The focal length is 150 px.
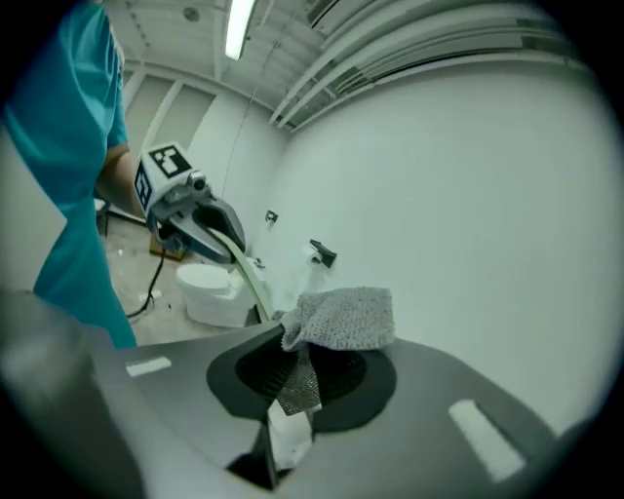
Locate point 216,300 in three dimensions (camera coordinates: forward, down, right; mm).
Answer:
(1054, 451, -751)

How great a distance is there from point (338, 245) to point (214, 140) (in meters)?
2.760

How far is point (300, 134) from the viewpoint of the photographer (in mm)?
2028

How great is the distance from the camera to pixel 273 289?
52.43 inches

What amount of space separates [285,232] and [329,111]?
64.33 inches

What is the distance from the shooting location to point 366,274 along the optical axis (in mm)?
633

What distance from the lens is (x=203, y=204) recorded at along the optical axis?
19.1 centimetres

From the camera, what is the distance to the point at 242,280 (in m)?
1.134

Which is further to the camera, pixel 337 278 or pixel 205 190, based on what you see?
pixel 337 278

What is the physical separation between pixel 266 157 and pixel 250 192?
71.7 cm

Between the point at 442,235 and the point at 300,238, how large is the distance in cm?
92.8

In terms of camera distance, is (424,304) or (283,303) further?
(283,303)

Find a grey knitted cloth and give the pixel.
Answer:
[343,317]

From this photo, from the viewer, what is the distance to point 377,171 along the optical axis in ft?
2.338

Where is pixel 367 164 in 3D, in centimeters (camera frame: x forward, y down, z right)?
(78.9, -49.1, 35.1)

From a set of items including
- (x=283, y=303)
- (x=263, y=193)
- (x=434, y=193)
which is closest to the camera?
(x=434, y=193)

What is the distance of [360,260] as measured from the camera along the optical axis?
68.0cm

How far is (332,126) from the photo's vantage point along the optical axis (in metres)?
1.269
